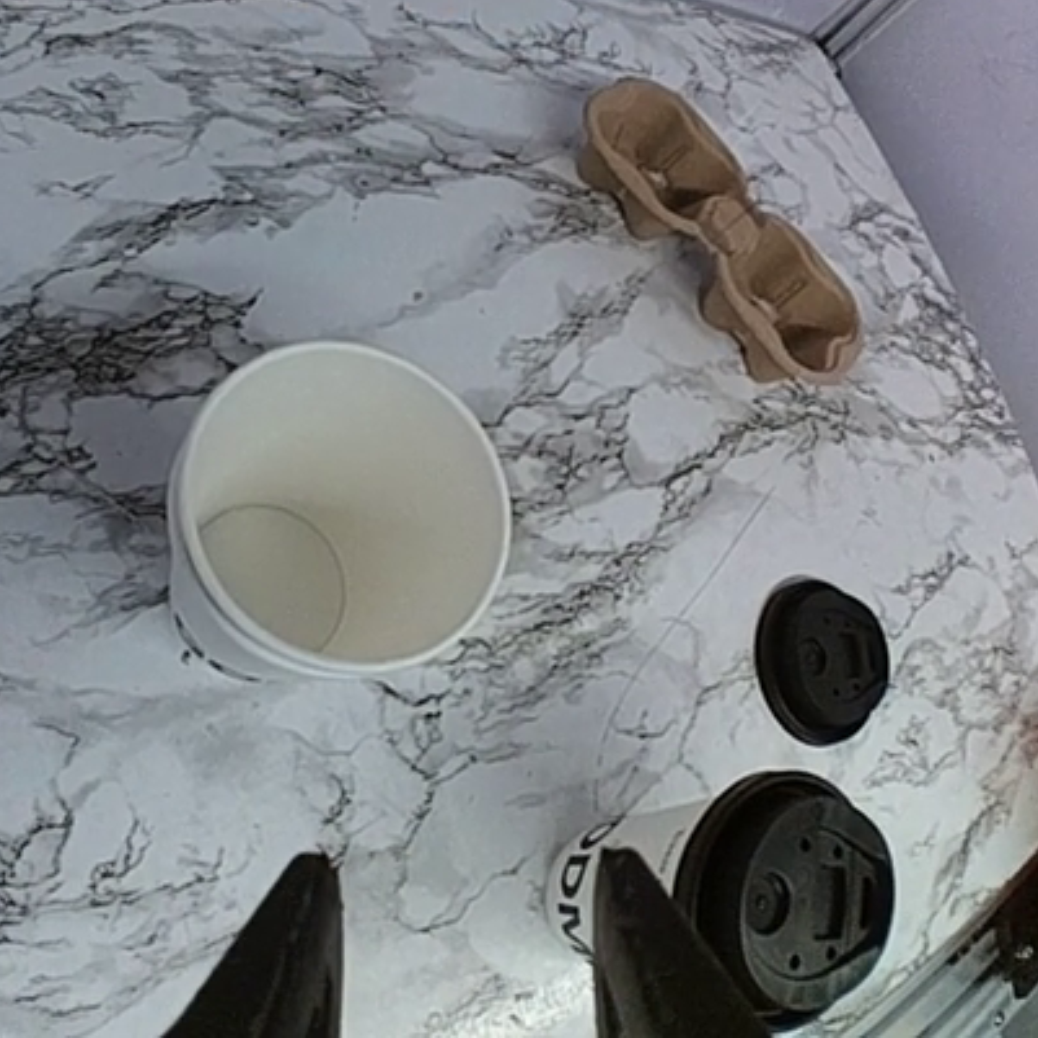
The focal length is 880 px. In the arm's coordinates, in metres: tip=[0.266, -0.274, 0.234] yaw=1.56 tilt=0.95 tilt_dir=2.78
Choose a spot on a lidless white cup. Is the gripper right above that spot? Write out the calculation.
Lidless white cup: at (335, 493)
Spot straight below the gripper: (193, 833)
Gap right in the image ≈ 0.034 m
Gap up in the image ≈ 0.117 m
Image right, in the arm's axes = (cos(yaw), sin(yaw)) = (cos(1.56), sin(1.56)) = (0.011, 1.000)
Image up, in the arm's axes = (-sin(yaw), cos(yaw)) = (-1.000, 0.011)
Move = gap right · image right + gap up · image up = 0.034 · (0.011, 1.000) + 0.117 · (-1.000, 0.011) = (-0.117, 0.035) m
Goal = tip + move = (0.266, -0.274) + (-0.117, 0.035) = (0.149, -0.239) m
Distance to move = √((-0.117)² + 0.035²) = 0.122 m
Lined up (within 0.02 m)? 0.122 ≥ 0.02, so no
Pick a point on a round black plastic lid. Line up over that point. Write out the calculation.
Round black plastic lid: at (824, 656)
Spot straight below the gripper: (193, 833)
Gap right in the image ≈ 0.300 m
Gap up in the image ≈ 0.079 m
Image right, in the arm's axes = (cos(yaw), sin(yaw)) = (cos(1.56), sin(1.56)) = (0.011, 1.000)
Image up, in the arm's axes = (-sin(yaw), cos(yaw)) = (-1.000, 0.011)
Move = gap right · image right + gap up · image up = 0.300 · (0.011, 1.000) + 0.079 · (-1.000, 0.011) = (-0.076, 0.301) m
Goal = tip + move = (0.266, -0.274) + (-0.076, 0.301) = (0.190, 0.027) m
Distance to move = √((-0.076)² + 0.301²) = 0.310 m
Lined up to begin with (within 0.02 m)? 0.310 ≥ 0.02, so no
